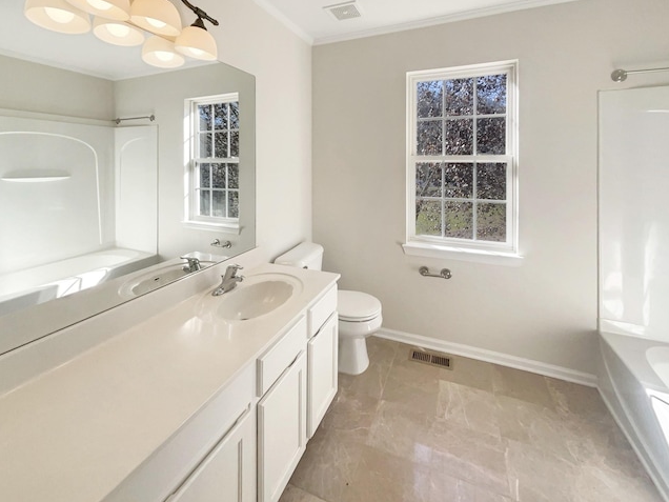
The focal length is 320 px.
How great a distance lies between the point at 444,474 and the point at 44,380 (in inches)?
64.0

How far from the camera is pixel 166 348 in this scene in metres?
1.05

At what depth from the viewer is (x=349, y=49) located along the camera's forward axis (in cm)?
256

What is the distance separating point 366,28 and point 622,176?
201 centimetres

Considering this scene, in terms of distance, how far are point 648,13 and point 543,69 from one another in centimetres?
54

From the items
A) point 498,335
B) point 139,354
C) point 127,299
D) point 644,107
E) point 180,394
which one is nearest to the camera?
point 180,394

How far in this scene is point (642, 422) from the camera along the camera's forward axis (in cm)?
158

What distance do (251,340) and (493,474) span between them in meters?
1.34

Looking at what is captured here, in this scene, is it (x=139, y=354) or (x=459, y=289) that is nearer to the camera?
(x=139, y=354)

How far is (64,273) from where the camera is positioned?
1020mm

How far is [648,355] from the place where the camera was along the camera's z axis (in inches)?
71.0

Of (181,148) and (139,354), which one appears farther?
(181,148)

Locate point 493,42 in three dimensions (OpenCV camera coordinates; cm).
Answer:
(107, -140, 215)

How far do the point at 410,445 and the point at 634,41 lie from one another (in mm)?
2616

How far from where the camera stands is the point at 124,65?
1.18 meters

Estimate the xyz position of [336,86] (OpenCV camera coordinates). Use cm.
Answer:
(1, -135, 263)

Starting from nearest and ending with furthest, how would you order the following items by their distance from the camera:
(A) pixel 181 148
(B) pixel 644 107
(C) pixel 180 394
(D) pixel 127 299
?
(C) pixel 180 394 < (D) pixel 127 299 < (A) pixel 181 148 < (B) pixel 644 107

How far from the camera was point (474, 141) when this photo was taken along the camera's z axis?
7.71 feet

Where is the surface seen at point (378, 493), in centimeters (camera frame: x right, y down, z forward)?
(19, 108, 142)

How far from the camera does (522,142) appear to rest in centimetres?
214

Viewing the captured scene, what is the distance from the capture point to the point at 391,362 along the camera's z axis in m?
2.42

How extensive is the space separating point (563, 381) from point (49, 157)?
2.97 m

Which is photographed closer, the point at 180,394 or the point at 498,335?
the point at 180,394
